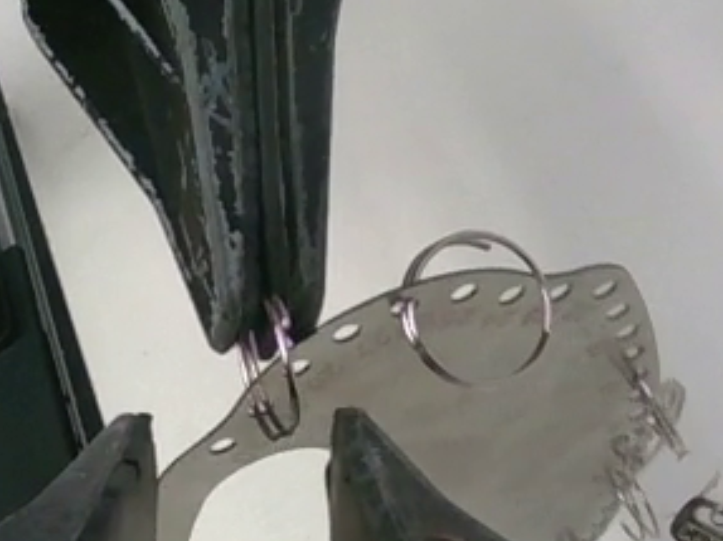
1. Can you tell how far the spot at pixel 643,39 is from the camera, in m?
0.519 m
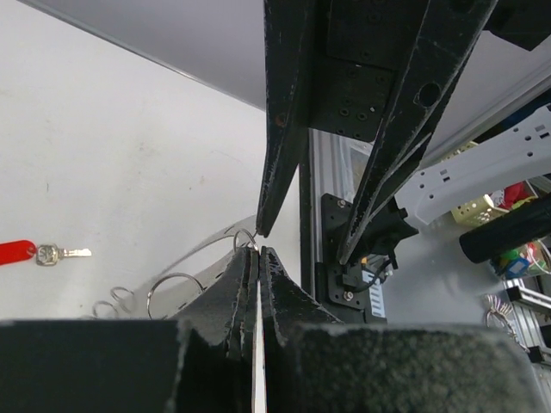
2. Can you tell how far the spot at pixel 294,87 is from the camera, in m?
0.163 m
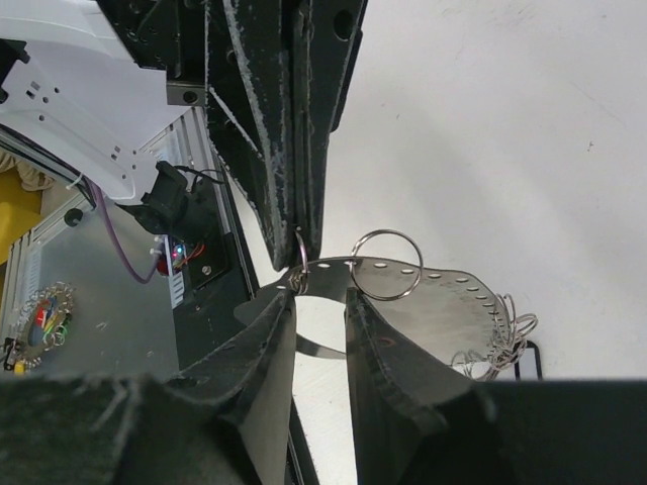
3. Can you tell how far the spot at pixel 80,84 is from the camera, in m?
0.781 m
